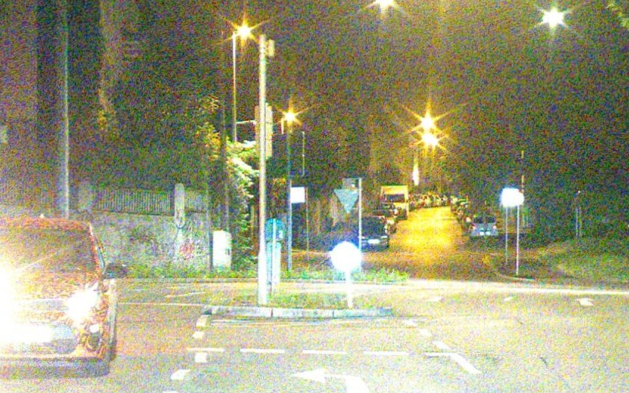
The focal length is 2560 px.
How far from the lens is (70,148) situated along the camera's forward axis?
80.5 metres

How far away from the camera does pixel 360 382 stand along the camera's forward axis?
78.1 ft

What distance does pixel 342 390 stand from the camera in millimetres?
22810

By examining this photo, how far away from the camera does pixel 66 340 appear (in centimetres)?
2443

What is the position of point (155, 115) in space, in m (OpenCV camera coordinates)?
(-4.73, -2.39, 76.68)

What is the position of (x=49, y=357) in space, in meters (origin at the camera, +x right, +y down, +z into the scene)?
(-2.51, 1.52, 24.38)

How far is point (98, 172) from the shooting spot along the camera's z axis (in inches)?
2797

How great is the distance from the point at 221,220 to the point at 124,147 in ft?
13.9

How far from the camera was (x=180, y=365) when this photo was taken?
85.6ft

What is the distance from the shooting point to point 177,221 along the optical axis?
7246cm

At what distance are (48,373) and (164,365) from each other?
6.01ft

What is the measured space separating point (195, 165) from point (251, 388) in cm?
5146

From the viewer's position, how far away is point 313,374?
2490 centimetres

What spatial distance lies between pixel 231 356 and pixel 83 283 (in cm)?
311

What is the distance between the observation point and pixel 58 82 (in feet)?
242

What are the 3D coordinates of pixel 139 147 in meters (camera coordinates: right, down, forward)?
(-4.90, -1.37, 72.45)
